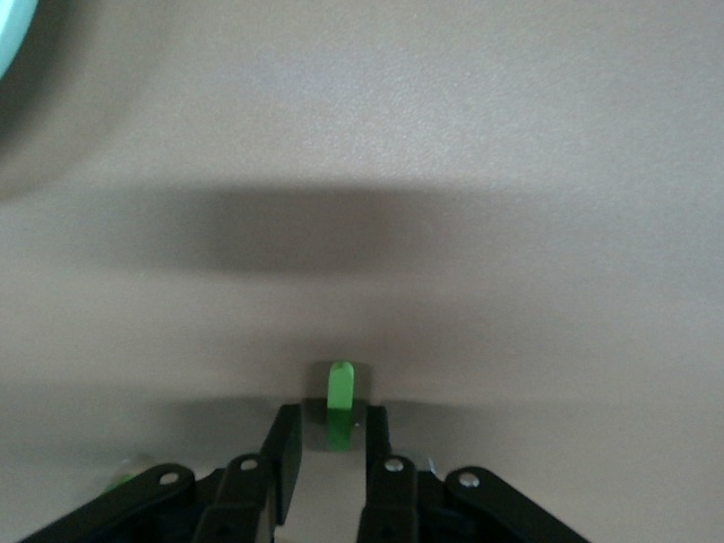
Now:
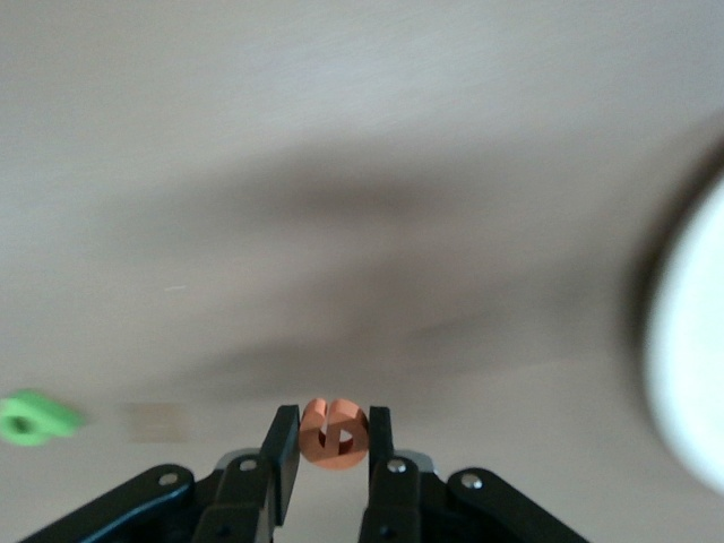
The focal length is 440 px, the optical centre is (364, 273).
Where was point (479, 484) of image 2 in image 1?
on the gripper
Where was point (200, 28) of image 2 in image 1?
[537, 168]
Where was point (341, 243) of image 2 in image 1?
[580, 435]
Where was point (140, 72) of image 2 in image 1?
[448, 188]
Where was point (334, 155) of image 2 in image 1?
[617, 344]
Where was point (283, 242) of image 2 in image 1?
[518, 414]
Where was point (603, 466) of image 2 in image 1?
out of view
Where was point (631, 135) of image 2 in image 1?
out of view
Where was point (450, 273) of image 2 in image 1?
[683, 502]
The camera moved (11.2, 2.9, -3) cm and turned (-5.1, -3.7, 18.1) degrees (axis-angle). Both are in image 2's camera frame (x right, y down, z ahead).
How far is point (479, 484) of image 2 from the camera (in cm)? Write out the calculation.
Same point in image 1: it moves with the camera, so can't triangulate
Depth by eye: about 10.6 cm
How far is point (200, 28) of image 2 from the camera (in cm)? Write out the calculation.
Same point in image 1: (537, 168)
Lens distortion: small
Corrected for the turn = (537, 168) rotated by (5.1, 3.7, -18.1) degrees = (526, 66)
Disparity in x = 526 - 200 = 326 px
Pixels from centre = 526 - 364 = 162 px
Depth = (focal length * move right - pixels from centre * move ahead) / disparity = (440 * 11.2 - 162 * (-3)) / 326 = (4928 - (-486)) / 326 = 5414 / 326 = 16.6 cm
